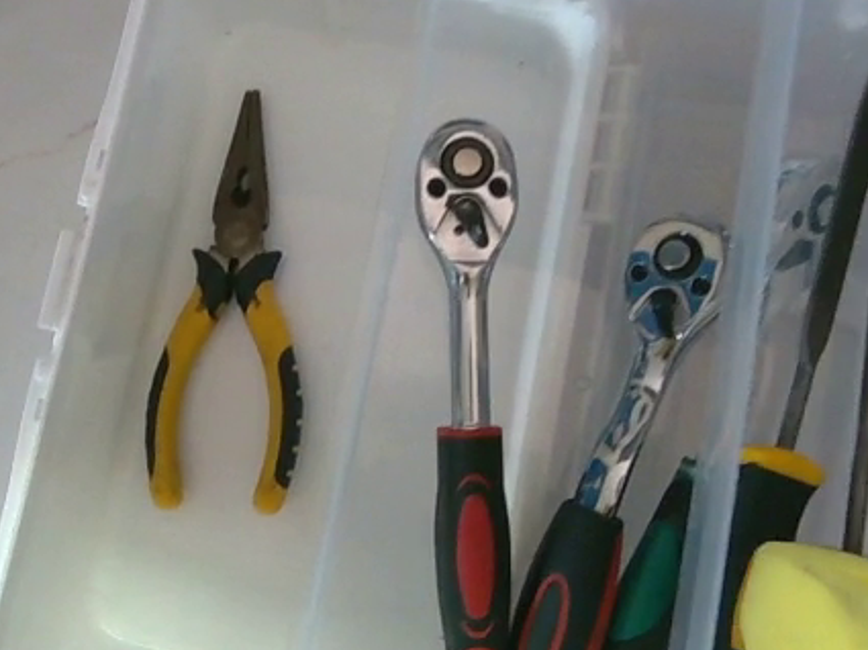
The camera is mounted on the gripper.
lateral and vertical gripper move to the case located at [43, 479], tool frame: left by 9.3 cm, then down by 9.0 cm
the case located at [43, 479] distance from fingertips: 18.1 cm
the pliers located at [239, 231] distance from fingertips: 22.4 cm
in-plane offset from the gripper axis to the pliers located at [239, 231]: left by 4.0 cm, then down by 4.4 cm
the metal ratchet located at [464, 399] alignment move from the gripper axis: right by 3.2 cm, then down by 4.9 cm
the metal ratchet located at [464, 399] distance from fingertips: 12.6 cm
